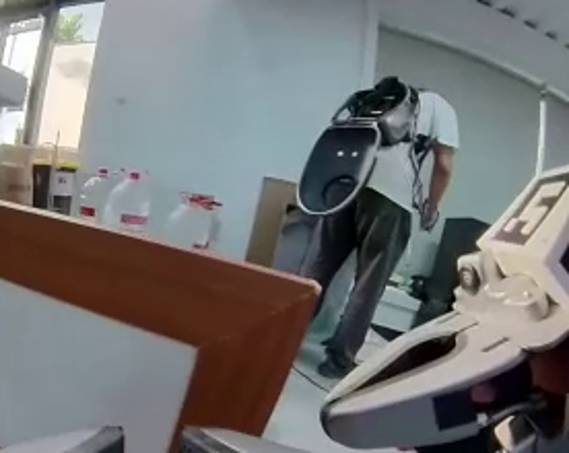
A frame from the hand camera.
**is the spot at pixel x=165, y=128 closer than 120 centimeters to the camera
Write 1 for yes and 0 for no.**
0

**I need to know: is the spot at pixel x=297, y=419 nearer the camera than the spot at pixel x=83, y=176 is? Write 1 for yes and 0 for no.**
1

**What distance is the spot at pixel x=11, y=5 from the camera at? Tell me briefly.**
257 centimeters.

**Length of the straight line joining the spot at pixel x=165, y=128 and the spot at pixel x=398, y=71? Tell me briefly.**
roughly 205 centimeters

